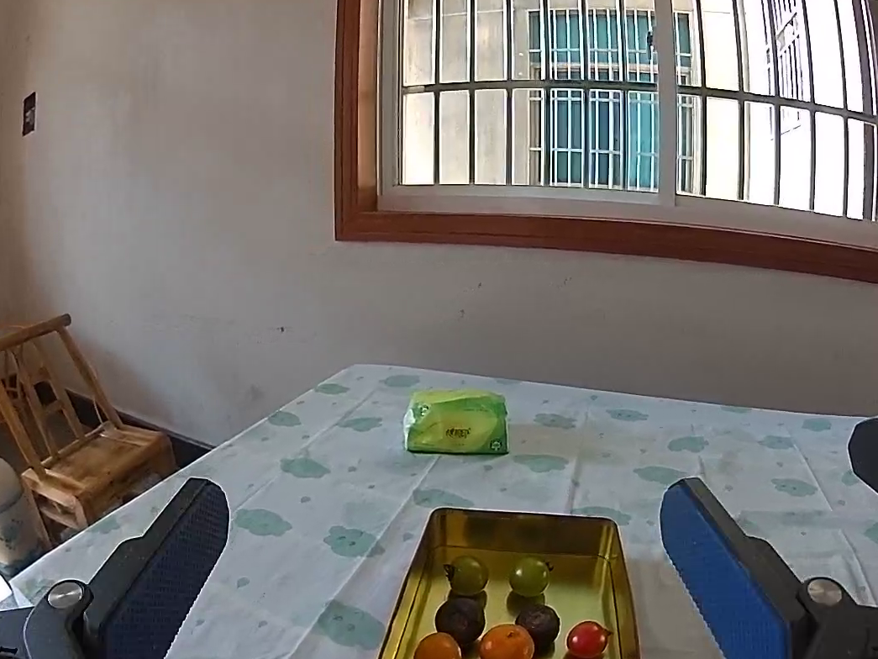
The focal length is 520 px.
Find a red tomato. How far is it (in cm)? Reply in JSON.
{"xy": [590, 635], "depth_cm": 33.6}
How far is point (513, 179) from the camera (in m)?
1.29
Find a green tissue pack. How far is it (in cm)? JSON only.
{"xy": [464, 423], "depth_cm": 66.7}
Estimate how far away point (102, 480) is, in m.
1.07
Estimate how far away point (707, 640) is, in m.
0.34
